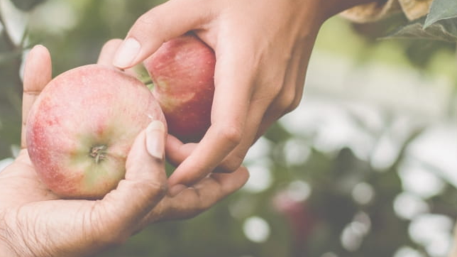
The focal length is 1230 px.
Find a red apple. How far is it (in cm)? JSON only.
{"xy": [87, 128], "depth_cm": 66.1}
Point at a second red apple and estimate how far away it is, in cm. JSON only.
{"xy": [184, 84], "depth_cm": 68.3}
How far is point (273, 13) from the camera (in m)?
0.618
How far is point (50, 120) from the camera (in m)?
0.668
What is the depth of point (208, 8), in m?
0.622
